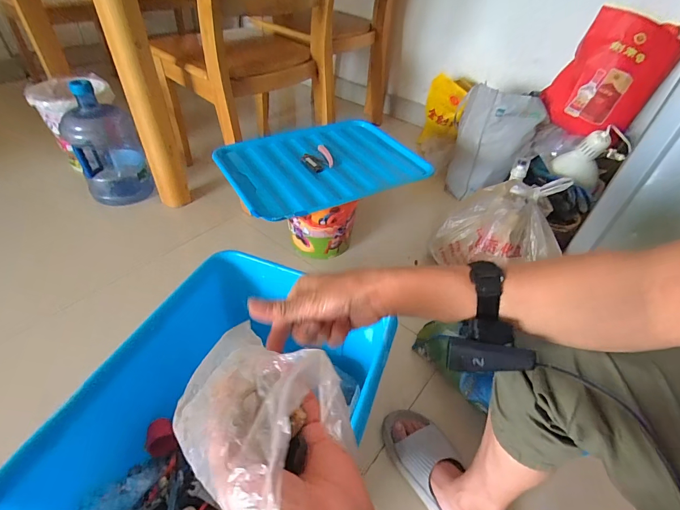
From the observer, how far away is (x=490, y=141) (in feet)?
4.189

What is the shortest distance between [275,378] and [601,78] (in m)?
1.427

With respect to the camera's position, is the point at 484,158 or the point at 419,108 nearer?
the point at 484,158

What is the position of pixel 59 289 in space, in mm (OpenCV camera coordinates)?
(-835, 104, 1051)

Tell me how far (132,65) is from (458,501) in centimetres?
122.4

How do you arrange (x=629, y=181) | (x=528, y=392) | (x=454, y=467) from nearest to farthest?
1. (x=528, y=392)
2. (x=454, y=467)
3. (x=629, y=181)

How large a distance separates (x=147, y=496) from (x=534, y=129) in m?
1.515

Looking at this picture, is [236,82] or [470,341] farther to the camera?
[236,82]

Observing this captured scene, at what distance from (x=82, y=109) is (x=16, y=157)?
781mm

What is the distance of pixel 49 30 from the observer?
1.415m

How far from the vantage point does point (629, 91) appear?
3.928 ft

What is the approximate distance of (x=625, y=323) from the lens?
0.284 meters

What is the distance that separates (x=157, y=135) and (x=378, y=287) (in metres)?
1.088

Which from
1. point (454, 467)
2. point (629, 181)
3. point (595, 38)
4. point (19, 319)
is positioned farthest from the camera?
point (595, 38)

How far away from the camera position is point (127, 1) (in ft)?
2.723

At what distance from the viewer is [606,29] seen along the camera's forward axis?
111.6 cm

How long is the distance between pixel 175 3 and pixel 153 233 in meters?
1.720

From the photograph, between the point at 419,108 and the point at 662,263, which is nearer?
the point at 662,263

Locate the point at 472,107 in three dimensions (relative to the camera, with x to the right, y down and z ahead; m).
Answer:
(0.494, -0.551, 1.316)

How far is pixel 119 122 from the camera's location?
1.226m

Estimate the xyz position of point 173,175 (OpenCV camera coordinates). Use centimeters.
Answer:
(-58.9, -28.0, 124.8)

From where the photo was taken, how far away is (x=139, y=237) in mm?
1165

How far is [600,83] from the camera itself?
115.1 centimetres
